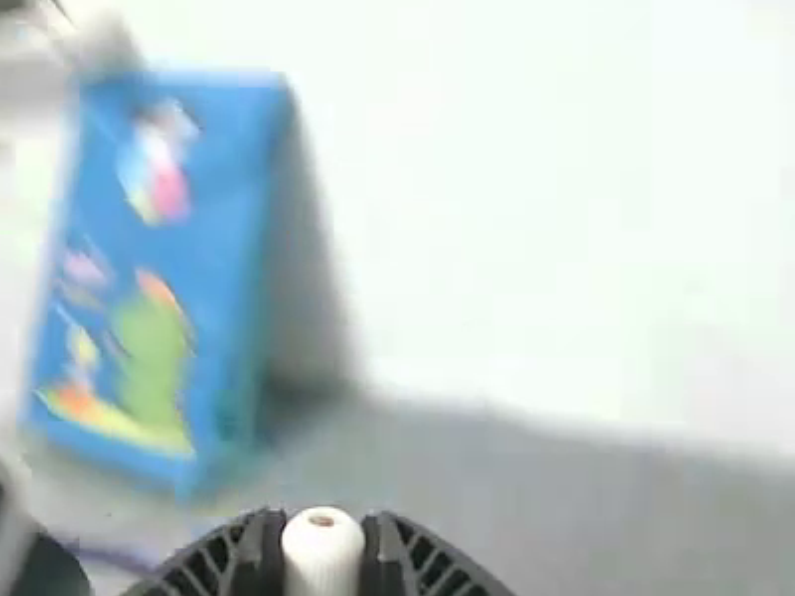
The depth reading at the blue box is 59.6 centimeters.
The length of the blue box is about 27.4 centimeters.
